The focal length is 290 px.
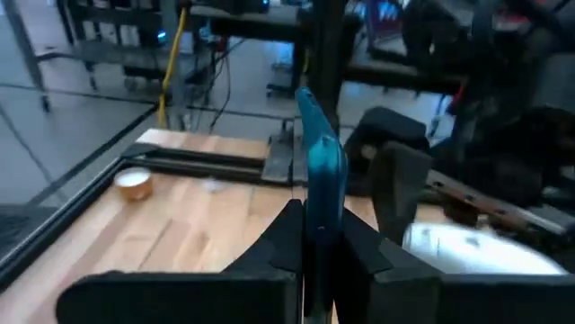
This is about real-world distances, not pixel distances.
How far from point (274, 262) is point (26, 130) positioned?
2.931 meters

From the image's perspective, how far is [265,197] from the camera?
0.600 meters

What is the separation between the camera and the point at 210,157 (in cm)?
67.1

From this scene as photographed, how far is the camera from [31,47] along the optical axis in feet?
7.805

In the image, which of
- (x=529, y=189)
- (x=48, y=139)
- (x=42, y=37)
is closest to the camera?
(x=529, y=189)

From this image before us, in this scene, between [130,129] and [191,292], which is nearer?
[191,292]

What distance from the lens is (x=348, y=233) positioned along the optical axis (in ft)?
0.258

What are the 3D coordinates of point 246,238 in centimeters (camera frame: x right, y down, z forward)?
(-7.4, 12.7, 50.0)

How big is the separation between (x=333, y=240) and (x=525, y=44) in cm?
22.4

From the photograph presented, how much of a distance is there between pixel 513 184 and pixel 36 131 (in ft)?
9.459

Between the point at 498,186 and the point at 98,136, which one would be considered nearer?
the point at 498,186

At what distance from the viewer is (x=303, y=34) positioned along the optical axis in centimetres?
83.9

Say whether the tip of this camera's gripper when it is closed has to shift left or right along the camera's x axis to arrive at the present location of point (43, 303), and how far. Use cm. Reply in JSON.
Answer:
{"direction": "left", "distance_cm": 32.6}

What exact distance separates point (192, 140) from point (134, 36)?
316.7 cm

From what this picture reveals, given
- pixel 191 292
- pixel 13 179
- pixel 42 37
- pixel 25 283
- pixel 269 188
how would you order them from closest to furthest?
pixel 191 292
pixel 25 283
pixel 269 188
pixel 13 179
pixel 42 37

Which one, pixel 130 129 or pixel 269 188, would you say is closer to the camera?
pixel 269 188

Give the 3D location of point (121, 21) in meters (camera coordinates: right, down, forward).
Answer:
(-1.772, -1.510, 3.032)

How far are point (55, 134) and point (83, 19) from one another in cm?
154.2

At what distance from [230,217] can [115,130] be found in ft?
7.426

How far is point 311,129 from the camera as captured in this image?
0.085m

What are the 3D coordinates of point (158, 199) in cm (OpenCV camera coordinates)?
(-25.6, 6.7, 56.4)

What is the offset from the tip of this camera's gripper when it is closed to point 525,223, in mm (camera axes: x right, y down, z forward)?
(137, 18, 70)

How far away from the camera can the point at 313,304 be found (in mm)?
82

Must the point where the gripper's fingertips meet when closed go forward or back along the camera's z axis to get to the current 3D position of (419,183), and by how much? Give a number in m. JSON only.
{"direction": "forward", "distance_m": 0.067}

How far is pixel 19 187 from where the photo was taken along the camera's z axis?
1.652 meters

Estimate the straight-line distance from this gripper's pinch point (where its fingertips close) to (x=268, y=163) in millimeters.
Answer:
552

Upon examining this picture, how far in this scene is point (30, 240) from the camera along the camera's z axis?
0.425 meters
